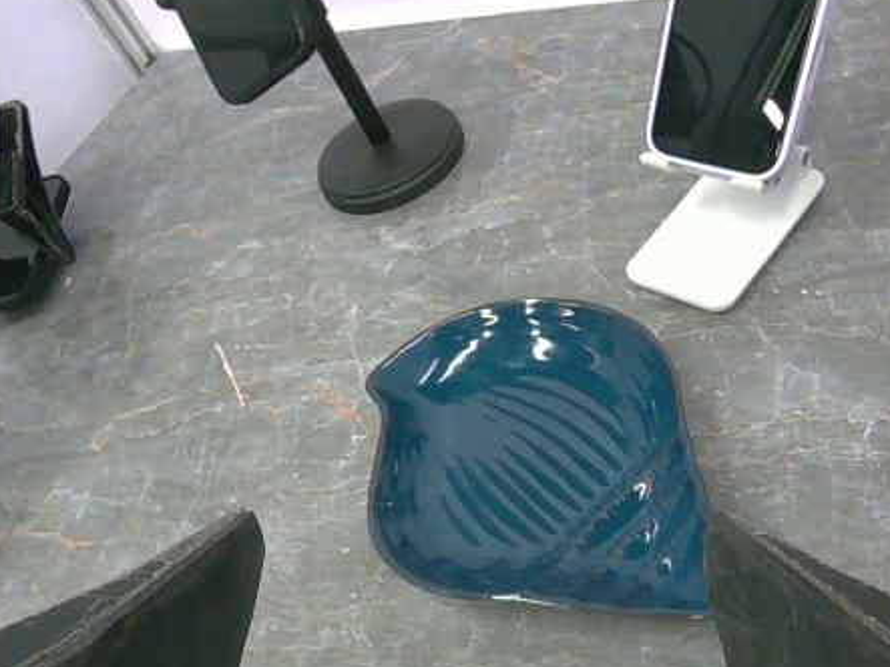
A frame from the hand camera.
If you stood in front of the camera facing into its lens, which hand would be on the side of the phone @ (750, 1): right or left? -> Left.
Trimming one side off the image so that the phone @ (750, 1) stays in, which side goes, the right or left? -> Left.
